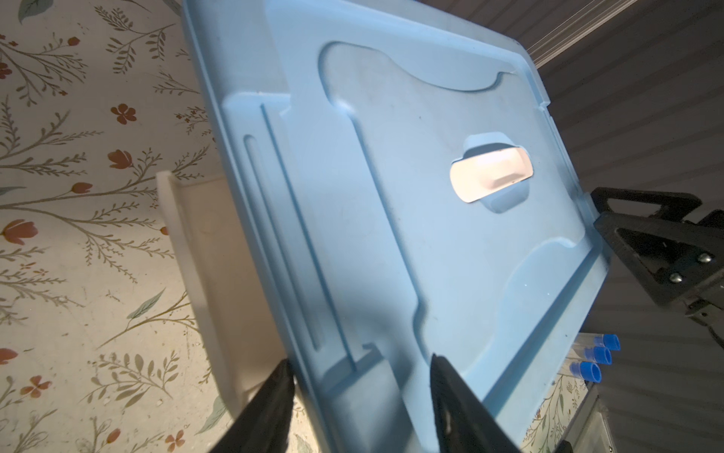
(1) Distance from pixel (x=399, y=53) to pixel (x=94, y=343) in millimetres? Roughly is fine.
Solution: Looks like 280 mm.
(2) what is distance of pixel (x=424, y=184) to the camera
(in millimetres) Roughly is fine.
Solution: The depth is 137 mm.
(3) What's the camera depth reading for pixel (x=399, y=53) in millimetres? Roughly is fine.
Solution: Around 155 mm.
